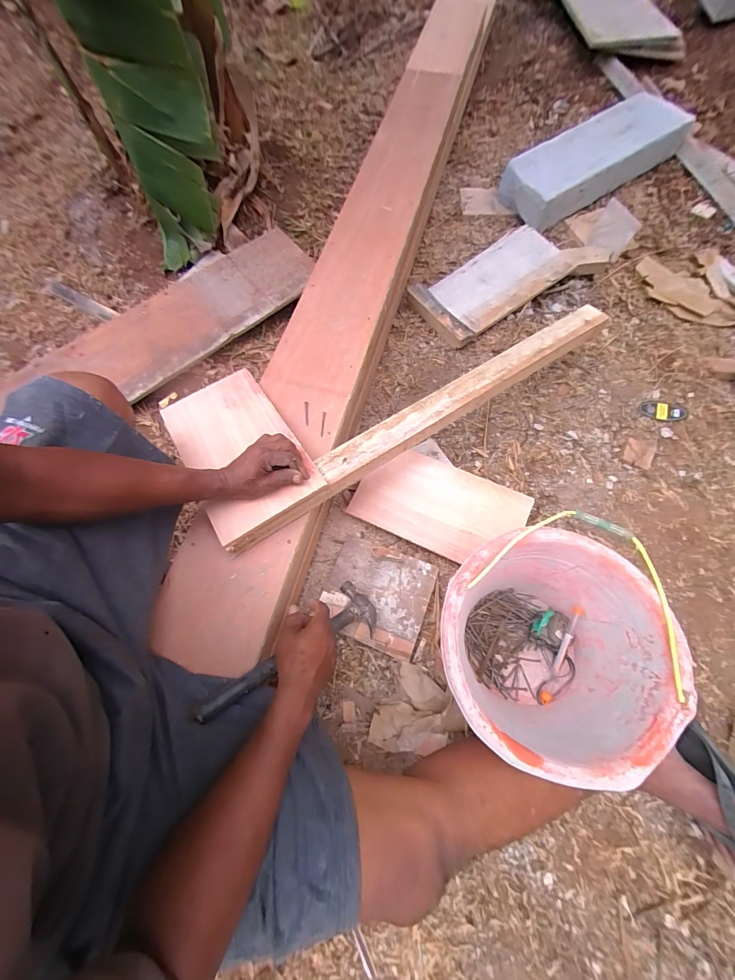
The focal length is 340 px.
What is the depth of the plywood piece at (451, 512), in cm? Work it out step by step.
Edge pixels: (374, 470), (514, 531)
True span ≈ 30.8 cm
Span in pixels = √((514 - 374)² + (531 - 470)²) = 153 px
Depth = focal length × true span / span in pixels = 340 × 30.8 / 153 = 68.4 cm
